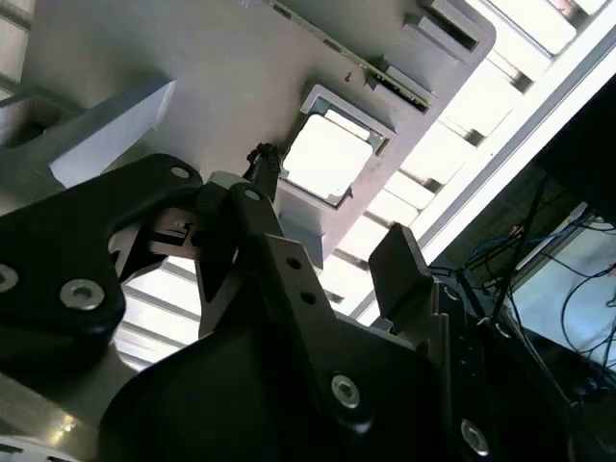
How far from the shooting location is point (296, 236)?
0.830 ft

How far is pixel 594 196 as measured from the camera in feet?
3.022

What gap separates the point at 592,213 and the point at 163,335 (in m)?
1.014

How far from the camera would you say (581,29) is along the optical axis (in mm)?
209

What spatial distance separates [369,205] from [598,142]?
114.9cm

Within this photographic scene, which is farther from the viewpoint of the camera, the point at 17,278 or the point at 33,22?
the point at 33,22

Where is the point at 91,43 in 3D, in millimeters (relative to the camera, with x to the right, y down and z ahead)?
(-117, -101, 206)

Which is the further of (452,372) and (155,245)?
(155,245)

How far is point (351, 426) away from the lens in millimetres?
60

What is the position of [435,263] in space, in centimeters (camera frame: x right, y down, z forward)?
(44.3, 12.1, 131.0)

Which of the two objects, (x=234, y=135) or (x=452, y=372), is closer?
(x=452, y=372)

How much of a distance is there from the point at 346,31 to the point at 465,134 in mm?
100

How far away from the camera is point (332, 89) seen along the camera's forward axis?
0.219 meters

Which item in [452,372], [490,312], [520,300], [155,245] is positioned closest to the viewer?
[452,372]

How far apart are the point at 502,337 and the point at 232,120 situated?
18.4 centimetres

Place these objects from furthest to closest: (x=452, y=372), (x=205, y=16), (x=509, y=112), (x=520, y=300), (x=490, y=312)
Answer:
1. (x=520, y=300)
2. (x=490, y=312)
3. (x=509, y=112)
4. (x=205, y=16)
5. (x=452, y=372)

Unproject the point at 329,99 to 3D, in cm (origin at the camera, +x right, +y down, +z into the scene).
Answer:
(1.3, -7.1, 21.0)

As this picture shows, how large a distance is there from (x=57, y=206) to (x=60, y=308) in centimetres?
2.8

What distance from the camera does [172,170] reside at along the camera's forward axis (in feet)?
0.353

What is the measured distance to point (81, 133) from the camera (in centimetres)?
13.4

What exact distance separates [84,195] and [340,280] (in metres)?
0.237

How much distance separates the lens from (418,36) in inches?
7.99

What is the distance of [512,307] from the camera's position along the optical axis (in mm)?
1149
